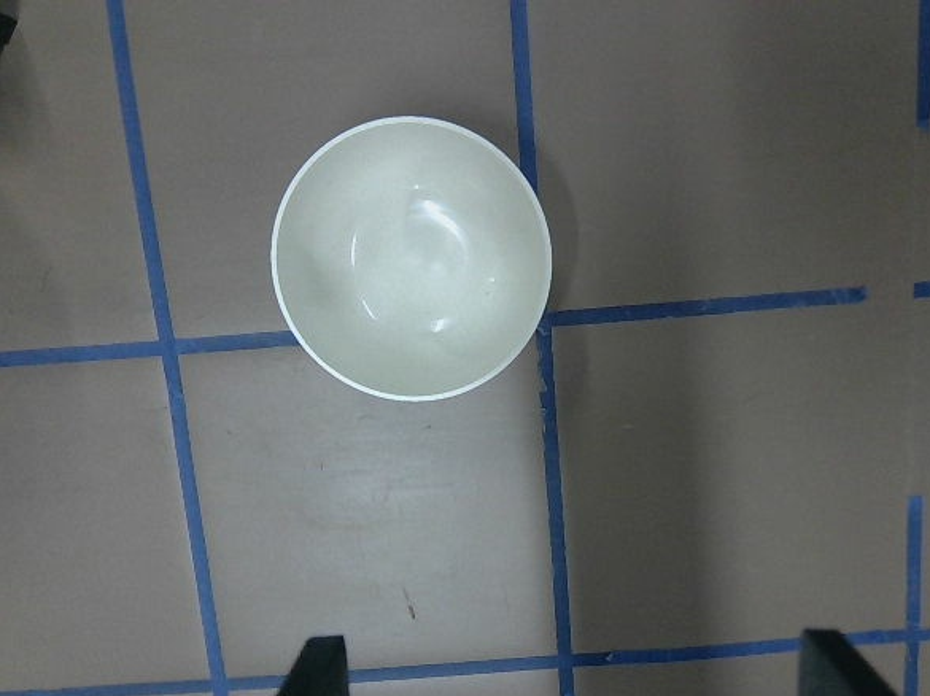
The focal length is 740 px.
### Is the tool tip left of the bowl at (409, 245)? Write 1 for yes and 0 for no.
0

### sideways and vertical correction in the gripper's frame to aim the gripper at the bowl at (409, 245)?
left by 7.8 cm and up by 10.9 cm

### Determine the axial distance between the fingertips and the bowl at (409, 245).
approx. 31.1 cm

